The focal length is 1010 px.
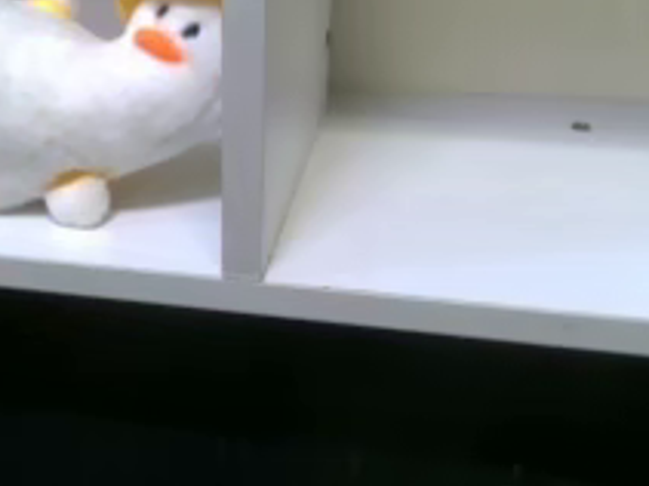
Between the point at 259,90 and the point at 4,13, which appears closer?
the point at 259,90

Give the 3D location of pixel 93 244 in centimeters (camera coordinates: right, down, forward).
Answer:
(-7.9, 0.1, 33.8)

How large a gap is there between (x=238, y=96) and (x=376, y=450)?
0.16 meters

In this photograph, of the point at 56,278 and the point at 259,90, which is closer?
the point at 259,90

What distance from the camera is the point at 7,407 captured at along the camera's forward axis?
1.300 ft

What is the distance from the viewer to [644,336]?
12.43 inches

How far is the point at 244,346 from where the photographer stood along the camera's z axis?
44.3cm

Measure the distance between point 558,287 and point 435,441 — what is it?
9.7 centimetres

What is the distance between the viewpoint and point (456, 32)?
485 mm

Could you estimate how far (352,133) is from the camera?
44.4 cm

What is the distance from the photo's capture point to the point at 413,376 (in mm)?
429

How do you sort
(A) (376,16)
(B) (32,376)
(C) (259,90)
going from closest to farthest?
(C) (259,90) → (B) (32,376) → (A) (376,16)

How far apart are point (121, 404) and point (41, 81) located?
140mm

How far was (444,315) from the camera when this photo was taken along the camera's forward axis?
0.32 meters

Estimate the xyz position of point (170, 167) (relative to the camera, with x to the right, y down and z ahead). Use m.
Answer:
(-0.061, -0.030, 0.393)

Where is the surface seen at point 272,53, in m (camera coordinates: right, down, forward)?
(-0.017, -0.058, 0.310)

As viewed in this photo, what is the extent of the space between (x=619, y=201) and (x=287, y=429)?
15.0 centimetres

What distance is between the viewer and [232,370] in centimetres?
42.8

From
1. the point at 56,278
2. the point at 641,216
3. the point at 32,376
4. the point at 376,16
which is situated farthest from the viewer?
the point at 376,16

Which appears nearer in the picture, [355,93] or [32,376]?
[32,376]

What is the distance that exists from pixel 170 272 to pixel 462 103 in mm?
205

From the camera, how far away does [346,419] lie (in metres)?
0.40

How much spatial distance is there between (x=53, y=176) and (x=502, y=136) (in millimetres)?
198
